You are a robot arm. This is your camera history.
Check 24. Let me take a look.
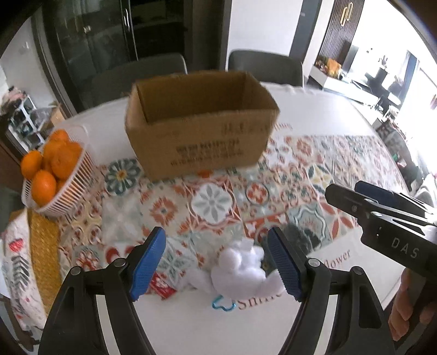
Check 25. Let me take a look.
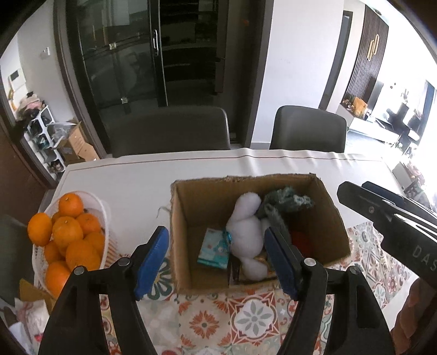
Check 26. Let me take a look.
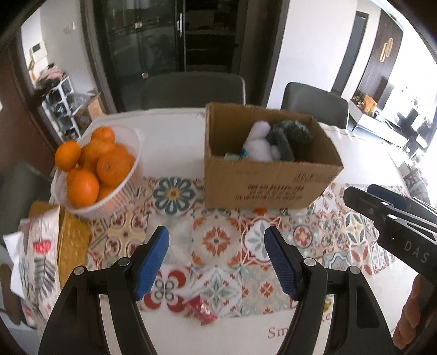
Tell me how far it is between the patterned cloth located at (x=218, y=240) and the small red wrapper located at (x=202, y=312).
0.138 m.
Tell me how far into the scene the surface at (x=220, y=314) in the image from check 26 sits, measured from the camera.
0.230 m.
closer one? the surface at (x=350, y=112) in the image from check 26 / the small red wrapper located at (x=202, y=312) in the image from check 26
The small red wrapper located at (x=202, y=312) in the image from check 26.
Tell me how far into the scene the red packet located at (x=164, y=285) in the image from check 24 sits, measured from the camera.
0.226 m.
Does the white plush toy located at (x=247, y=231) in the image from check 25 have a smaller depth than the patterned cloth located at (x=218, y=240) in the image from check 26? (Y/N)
Y.
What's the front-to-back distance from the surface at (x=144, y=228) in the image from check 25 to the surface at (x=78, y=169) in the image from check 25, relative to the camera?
0.096 m.
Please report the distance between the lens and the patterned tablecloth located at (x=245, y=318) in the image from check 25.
0.233 m.
